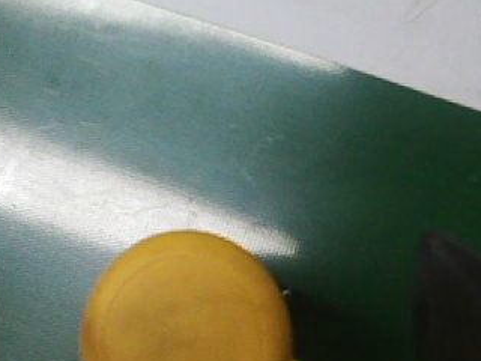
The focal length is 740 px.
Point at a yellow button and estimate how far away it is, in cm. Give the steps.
Position in the image: (185, 334)
Opposite edges: (81, 345), (290, 345)
Size in the image = 290 - 81 = 209 px
Actual size ~ 3.7 cm
Depth = focal length * actual size / size in the image = 740 * 3.7 / 209 = 13.1 cm
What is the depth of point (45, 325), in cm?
20.4
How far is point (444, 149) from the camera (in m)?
0.206
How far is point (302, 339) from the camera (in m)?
0.198
